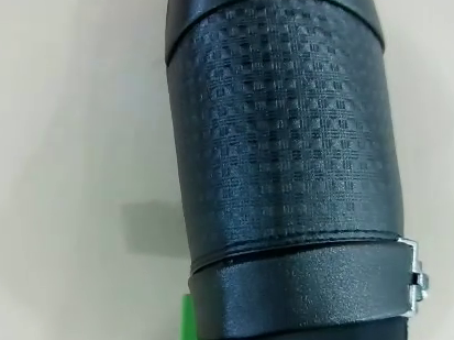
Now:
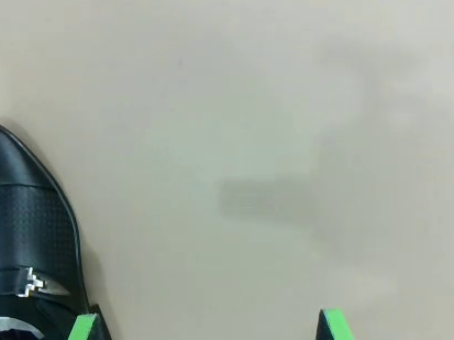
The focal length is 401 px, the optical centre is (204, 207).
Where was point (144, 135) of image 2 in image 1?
[77, 170]
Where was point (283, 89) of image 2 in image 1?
hidden
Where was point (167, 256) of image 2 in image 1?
[90, 333]
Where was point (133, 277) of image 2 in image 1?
out of view
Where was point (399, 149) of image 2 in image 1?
[433, 257]
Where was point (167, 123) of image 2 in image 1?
[120, 159]
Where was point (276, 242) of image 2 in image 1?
out of view
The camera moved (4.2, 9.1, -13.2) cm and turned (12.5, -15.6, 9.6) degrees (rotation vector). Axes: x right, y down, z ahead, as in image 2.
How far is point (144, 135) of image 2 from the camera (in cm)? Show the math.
In image 1: (77, 170)
Lens distortion: small
Without the rotation = (77, 170) rotated by (-12.5, 15.6, -9.6) degrees = (193, 270)
Shift in y = 270 - 135 = 135 px
Pixels from centre = 270 - 207 = 63 px
Depth = (focal length * move down - pixels from centre * move ahead) / shift = (401 * 9.1 - 63 * (-13.2)) / 135 = (3649.1 - (-831.6)) / 135 = 4480.7 / 135 = 33.2 cm
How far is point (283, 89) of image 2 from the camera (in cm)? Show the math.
In image 1: hidden, so can't triangulate
Depth ~ 30.1 cm
